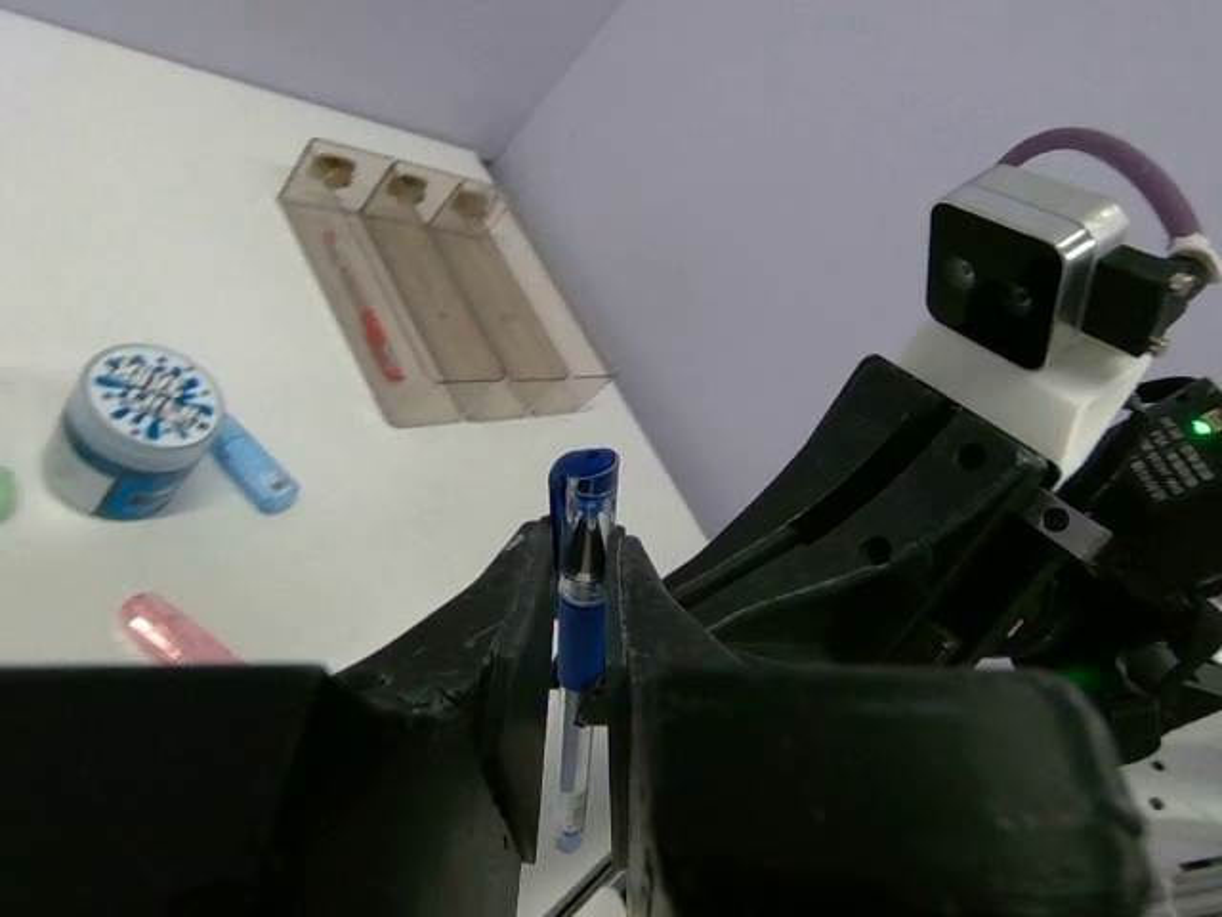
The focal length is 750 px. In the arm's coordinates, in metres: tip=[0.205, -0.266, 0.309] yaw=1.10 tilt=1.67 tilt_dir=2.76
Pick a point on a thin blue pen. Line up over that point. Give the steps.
Thin blue pen: at (583, 482)
Going straight down, the gripper lands at: (93, 899)
Offset right in the image ≈ -0.013 m (measured in the arm's xy plane; from this camera angle, the point appears right of the landing spot)
Offset up in the image ≈ -0.002 m
Image right, in the arm's axes = (cos(yaw), sin(yaw)) = (cos(1.10), sin(1.10)) = (0.454, 0.891)
Image up, in the arm's axes = (-sin(yaw), cos(yaw)) = (-0.891, 0.454)
Move = offset right × image right + offset up × image up = -0.013 × (0.454, 0.891) + (-0.002) × (-0.891, 0.454) = (-0.004, -0.012) m
Target = tip + move = (0.205, -0.266) + (-0.004, -0.012) = (0.201, -0.278) m
Length of the move = √((-0.004)² + (-0.012)²) = 0.013 m
Lined up before the move (within 0.02 m)? 0.013 < 0.02, so yes
